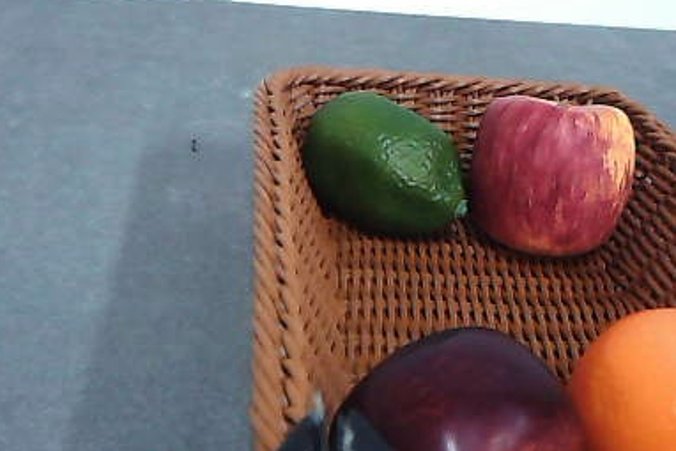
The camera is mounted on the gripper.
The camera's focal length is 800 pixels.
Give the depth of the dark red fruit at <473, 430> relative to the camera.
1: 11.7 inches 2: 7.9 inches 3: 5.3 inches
2: 7.9 inches
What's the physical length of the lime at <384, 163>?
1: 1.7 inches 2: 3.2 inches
2: 3.2 inches
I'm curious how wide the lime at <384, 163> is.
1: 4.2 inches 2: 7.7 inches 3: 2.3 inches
3: 2.3 inches
